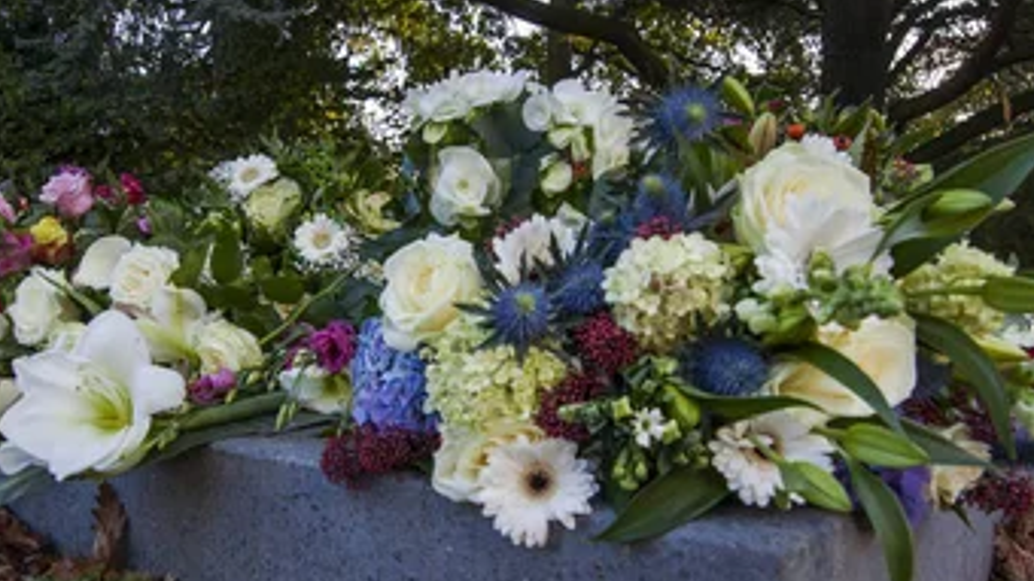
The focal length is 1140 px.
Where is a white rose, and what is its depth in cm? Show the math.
Pixel: (865, 354)
Edges: (770, 393), (913, 348)
Apparent span = √((913 − 770)² + (393 − 348)²) = 150 px
Physical span ≈ 8.0 cm
Distance from the camera = focal length × physical span ÷ apparent span = 1140 × 8.0 ÷ 150 = 60.8 cm
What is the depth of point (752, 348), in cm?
61.8
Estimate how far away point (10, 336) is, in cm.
93.8
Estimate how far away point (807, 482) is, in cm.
58.0
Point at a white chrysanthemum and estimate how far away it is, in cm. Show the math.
Pixel: (767, 454)
Edges: (719, 473), (816, 433)
Apparent span = √((816 − 719)² + (473 − 433)²) = 105 px
Physical span ≈ 5.5 cm
Distance from the camera = focal length × physical span ÷ apparent span = 1140 × 5.5 ÷ 105 = 59.7 cm
